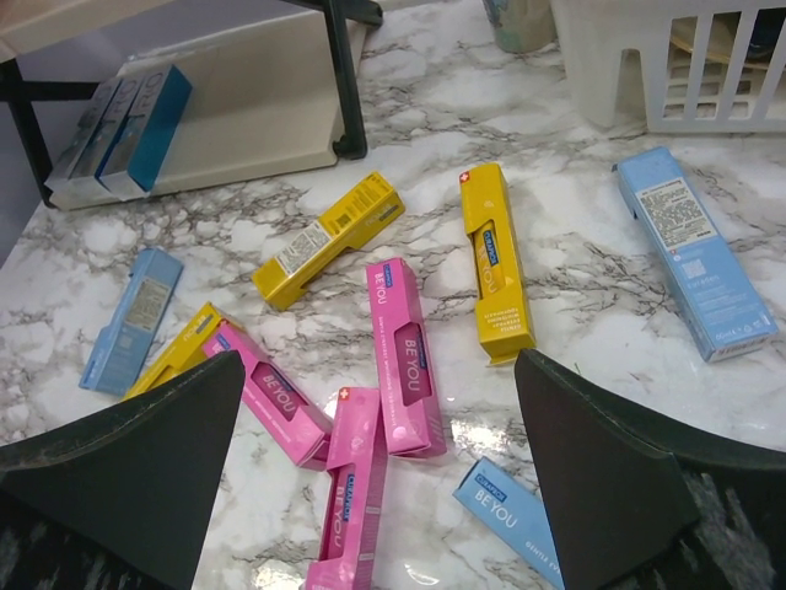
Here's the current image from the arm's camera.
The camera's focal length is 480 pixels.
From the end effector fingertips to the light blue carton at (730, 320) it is 26cm.
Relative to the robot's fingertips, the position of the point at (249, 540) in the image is lower.
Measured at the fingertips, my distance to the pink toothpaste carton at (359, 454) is 22cm.
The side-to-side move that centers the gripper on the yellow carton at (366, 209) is 2cm left.
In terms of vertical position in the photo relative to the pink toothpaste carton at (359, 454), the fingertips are further up.
